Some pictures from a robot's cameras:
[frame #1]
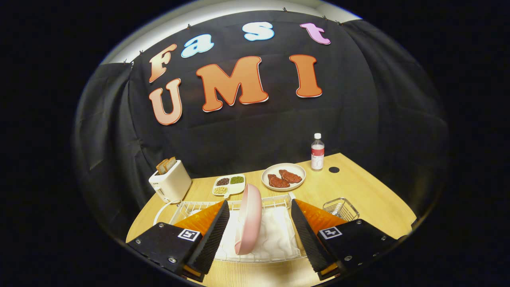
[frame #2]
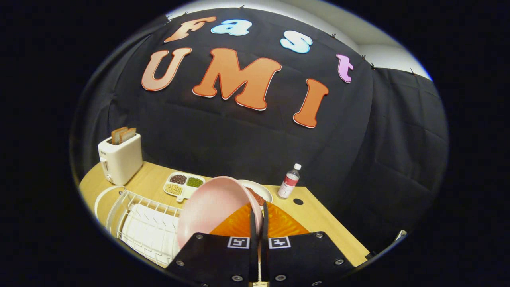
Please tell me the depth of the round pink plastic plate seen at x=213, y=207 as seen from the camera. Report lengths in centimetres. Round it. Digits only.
20
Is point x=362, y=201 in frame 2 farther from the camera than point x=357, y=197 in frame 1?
Yes
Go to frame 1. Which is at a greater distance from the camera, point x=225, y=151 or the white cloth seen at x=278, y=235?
point x=225, y=151
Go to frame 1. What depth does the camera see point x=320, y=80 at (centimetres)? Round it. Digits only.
55
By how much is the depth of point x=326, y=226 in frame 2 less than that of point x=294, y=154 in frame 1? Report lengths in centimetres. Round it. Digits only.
34
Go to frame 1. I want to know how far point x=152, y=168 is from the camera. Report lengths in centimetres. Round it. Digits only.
72
